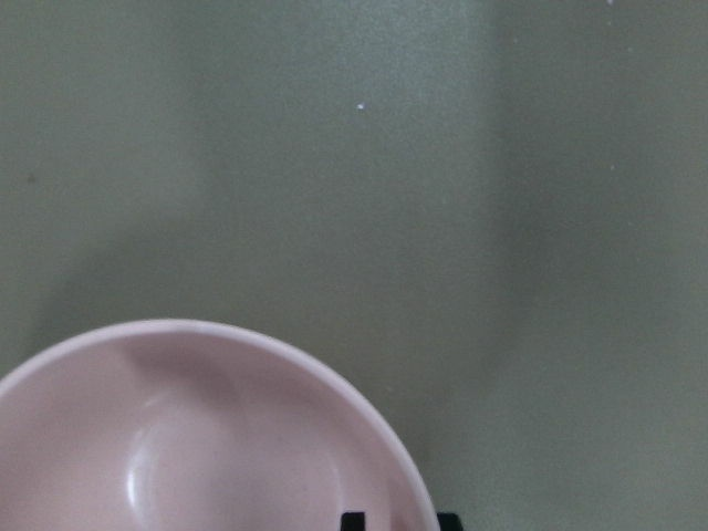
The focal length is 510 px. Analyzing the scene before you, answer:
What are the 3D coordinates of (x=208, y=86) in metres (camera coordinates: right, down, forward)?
(-0.051, -0.061, 0.178)

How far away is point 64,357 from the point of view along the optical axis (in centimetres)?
16.1

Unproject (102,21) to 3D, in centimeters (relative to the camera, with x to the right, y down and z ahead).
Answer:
(-8.8, -8.4, 17.8)

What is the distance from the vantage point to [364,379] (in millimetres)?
180

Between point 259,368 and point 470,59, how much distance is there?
0.128 m

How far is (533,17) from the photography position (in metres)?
0.173

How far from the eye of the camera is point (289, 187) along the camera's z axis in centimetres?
17.8

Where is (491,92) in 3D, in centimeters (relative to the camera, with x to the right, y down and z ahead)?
(4.7, -5.9, 17.5)

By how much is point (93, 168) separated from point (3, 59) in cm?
5.0

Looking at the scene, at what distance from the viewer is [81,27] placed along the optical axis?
178mm

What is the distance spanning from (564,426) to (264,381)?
10.6 cm

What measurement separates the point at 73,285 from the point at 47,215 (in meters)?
0.027

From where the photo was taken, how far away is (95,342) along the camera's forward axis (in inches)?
6.37

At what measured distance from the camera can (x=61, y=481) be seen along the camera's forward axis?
0.168m

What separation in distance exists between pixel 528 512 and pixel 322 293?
0.349 ft

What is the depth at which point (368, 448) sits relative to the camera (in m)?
0.175

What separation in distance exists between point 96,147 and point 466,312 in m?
0.142

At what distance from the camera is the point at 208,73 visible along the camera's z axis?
0.177 meters
